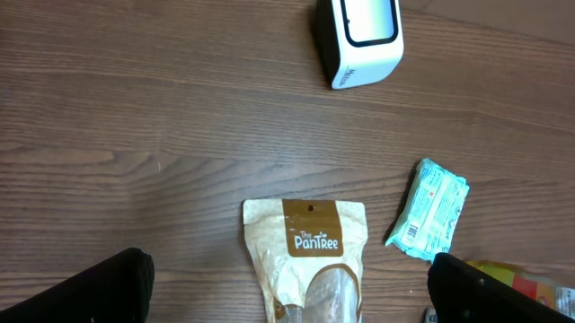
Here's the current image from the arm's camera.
The real-world distance between the spot at (22,197) and the spot at (280,159) is approximately 10.5 inches.
distance from the spot at (225,72) to the spot at (101,242) is roughly 9.2 inches
The camera is separated from the spot at (280,159) by 14.1 inches.
